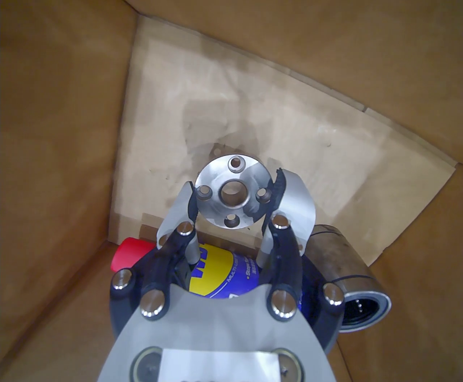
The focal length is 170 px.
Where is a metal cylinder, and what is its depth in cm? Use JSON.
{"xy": [328, 250], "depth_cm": 13.6}
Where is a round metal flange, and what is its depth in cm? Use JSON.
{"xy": [230, 195], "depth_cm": 12.5}
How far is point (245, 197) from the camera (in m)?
0.12
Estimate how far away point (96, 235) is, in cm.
17.0
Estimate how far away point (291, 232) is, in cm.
8.2
